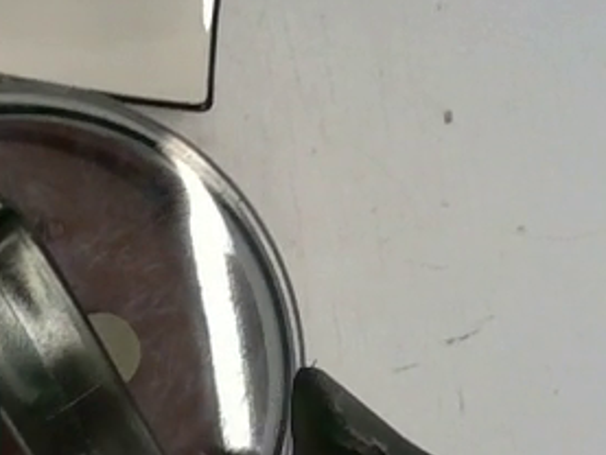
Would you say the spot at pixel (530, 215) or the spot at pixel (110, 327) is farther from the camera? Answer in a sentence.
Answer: Depth comparison of the spot at pixel (530, 215) and the spot at pixel (110, 327): the farther is the spot at pixel (530, 215).
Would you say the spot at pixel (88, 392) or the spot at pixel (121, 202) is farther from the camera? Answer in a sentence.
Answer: Depth comparison of the spot at pixel (88, 392) and the spot at pixel (121, 202): the farther is the spot at pixel (121, 202).
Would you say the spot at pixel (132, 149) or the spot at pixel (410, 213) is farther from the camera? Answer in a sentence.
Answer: Depth comparison of the spot at pixel (132, 149) and the spot at pixel (410, 213): the farther is the spot at pixel (410, 213).
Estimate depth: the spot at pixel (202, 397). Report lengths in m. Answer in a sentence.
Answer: Looking through the camera, the spot at pixel (202, 397) is about 0.224 m away.
